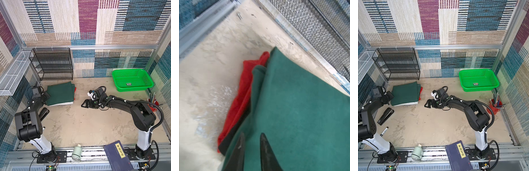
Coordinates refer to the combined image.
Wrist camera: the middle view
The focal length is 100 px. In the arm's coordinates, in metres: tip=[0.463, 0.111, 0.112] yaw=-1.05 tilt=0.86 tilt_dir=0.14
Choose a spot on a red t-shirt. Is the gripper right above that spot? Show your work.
Red t-shirt: pixel (242, 95)
Spot straight below the gripper: (236, 130)
Gap right in the image ≈ 0.013 m
Gap up in the image ≈ 0.055 m
Image right, in the arm's axes = (cos(yaw), sin(yaw)) = (cos(-1.05), sin(-1.05)) = (0.498, -0.867)
Image up, in the arm's axes = (-sin(yaw), cos(yaw)) = (0.867, 0.498)
Move = gap right * image right + gap up * image up = 0.013 * (0.498, -0.867) + 0.055 * (0.867, 0.498) = (0.054, 0.016) m
Goal = tip + move = (0.463, 0.111) + (0.054, 0.016) = (0.517, 0.127) m
Length of the move = sqrt(0.054^2 + 0.016^2) = 0.056 m
Lined up (within 0.02 m)? 0.056 >= 0.02, so no
